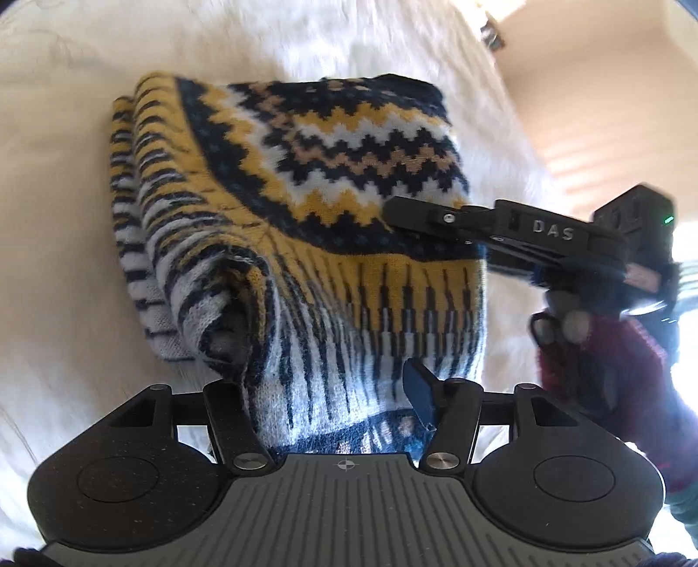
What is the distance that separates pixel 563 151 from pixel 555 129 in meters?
0.164

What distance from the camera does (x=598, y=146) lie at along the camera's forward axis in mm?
1179

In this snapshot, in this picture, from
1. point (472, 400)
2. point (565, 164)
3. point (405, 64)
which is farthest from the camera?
point (565, 164)

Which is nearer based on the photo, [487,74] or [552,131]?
[487,74]

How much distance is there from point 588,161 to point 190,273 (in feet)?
6.054

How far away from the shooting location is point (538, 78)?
1.449 meters

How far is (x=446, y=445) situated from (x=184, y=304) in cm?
8.8

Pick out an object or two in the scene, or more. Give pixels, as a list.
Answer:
- cream bedspread (57, 244)
- small knitted sweater (306, 210)

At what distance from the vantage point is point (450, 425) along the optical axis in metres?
0.074

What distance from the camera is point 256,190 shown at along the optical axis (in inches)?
6.01

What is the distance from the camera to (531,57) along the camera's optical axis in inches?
53.72

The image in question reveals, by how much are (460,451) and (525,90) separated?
7.420 feet

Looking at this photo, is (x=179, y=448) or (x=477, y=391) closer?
(x=179, y=448)

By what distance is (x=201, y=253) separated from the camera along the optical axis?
3.95 inches

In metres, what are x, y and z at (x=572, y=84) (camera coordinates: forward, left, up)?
(1.272, -1.340, 1.238)

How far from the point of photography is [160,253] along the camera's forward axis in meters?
0.103

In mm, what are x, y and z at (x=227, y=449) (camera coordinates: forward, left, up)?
(64, 27, -35)

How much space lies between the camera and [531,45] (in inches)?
50.42
